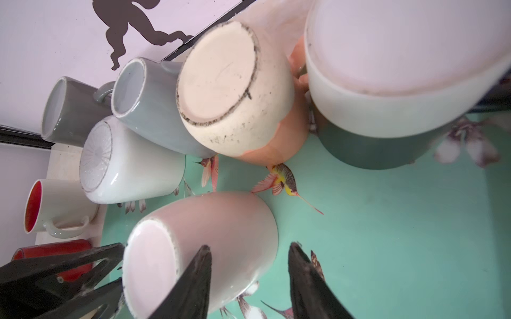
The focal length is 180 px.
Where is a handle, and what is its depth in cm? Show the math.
Pixel: (105, 89)
Edges: (95, 100), (113, 81)
Apparent size = sqrt((113 - 95)**2 + (100 - 81)**2) = 26 px
True size ~ 3.2 cm
Depth = focal length * true size / apparent size = 180 * 3.2 / 26 = 22.2 cm
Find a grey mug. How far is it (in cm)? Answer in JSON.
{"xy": [77, 108], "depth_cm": 20.9}
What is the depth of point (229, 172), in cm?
21.6
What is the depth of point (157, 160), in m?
0.211
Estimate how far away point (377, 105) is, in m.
0.070
